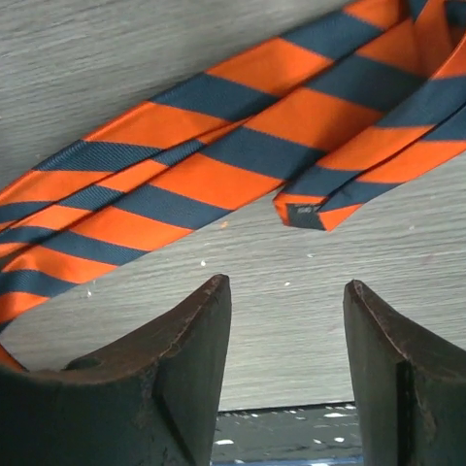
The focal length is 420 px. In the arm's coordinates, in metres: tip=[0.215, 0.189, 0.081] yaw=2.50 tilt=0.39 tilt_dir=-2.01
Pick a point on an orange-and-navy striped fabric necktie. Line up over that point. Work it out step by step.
Orange-and-navy striped fabric necktie: at (324, 116)
Where the gripper would land: (298, 215)
Gap right in the image ≈ 0.011 m
Gap up in the image ≈ 0.047 m
Image right, in the arm's axes = (cos(yaw), sin(yaw)) = (cos(2.50), sin(2.50)) = (-0.801, 0.598)
Image up, in the arm's axes = (-sin(yaw), cos(yaw)) = (-0.598, -0.801)
Move = gap right × image right + gap up × image up = 0.011 × (-0.801, 0.598) + 0.047 × (-0.598, -0.801) = (-0.037, -0.031) m
New position = tip + move = (0.215, 0.189) + (-0.037, -0.031) = (0.178, 0.158) m
Length of the move = √((-0.037)² + (-0.031)²) = 0.048 m
Already lined up (within 0.02 m)? 0.048 ≥ 0.02, so no
